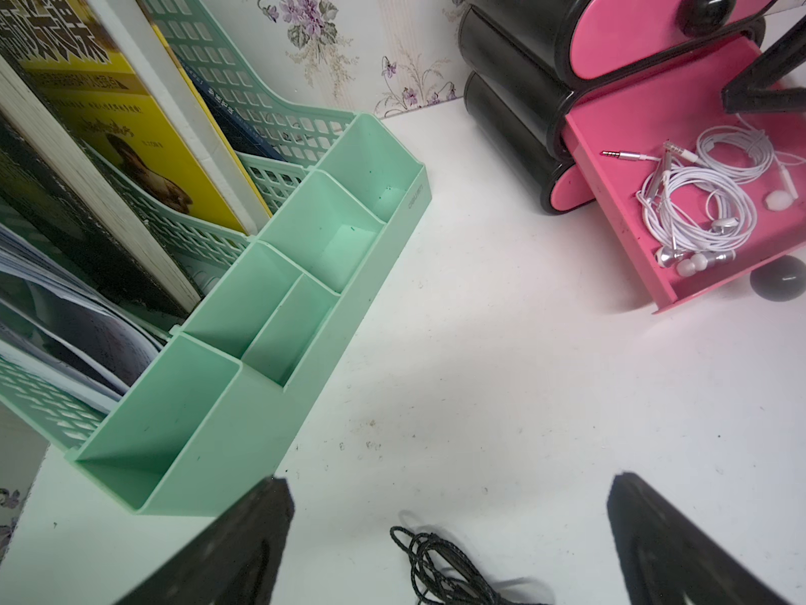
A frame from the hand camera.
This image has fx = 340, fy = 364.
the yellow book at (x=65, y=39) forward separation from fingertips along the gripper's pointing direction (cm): 21.9
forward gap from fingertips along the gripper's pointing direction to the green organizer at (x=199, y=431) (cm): 7.6
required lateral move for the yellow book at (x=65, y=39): left
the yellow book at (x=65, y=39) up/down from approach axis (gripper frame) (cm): up 13.2
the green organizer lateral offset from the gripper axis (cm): left 14.0
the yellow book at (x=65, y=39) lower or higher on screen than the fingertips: higher
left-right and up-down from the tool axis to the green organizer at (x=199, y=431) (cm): left 14.0, down 6.0
